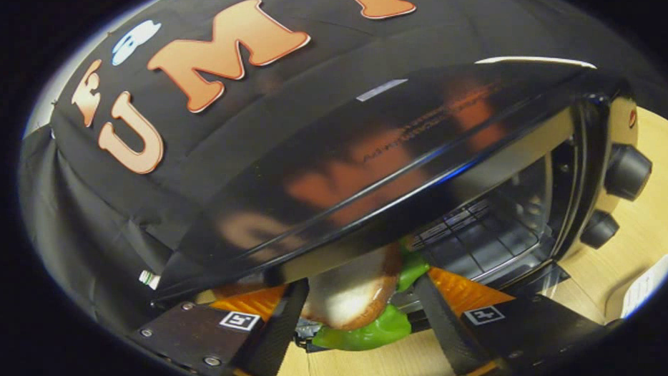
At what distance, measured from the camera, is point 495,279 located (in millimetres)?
133

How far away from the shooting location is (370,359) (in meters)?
0.167

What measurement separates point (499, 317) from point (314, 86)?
531mm

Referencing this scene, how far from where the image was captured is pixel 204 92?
437 mm

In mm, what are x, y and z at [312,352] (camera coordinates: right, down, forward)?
(-29, 197, 188)

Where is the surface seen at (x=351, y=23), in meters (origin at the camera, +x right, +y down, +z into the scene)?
(0.025, -0.398, 0.375)

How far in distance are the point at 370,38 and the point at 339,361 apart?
0.623 m

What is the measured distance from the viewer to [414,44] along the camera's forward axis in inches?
15.83

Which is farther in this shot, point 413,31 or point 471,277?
point 413,31

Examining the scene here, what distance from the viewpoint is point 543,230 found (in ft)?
0.338

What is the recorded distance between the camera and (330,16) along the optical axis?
36.0 cm

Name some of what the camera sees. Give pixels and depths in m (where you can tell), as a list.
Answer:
- black toaster oven [359, 165]
- toy burger [352, 294]: 0.122 m
- white card [644, 283]
- wire rack [474, 237]
- light wooden table [656, 230]

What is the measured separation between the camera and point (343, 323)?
0.387ft

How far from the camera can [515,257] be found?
13.0 cm

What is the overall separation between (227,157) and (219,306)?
55.0cm

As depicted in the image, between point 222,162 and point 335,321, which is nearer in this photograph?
point 335,321

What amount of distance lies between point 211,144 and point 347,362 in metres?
0.592

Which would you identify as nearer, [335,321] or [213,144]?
[335,321]
